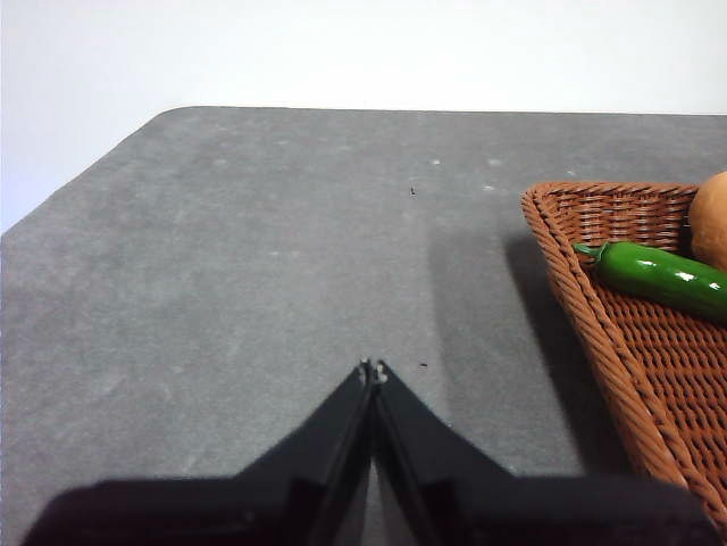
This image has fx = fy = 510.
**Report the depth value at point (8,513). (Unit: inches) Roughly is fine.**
around 9 inches

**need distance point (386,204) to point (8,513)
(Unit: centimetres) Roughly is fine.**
around 35 centimetres

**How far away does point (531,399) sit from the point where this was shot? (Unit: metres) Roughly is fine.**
around 0.28 metres

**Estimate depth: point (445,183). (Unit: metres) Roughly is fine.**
around 0.52 metres

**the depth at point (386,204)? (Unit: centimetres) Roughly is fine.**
around 48 centimetres

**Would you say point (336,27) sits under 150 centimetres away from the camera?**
yes

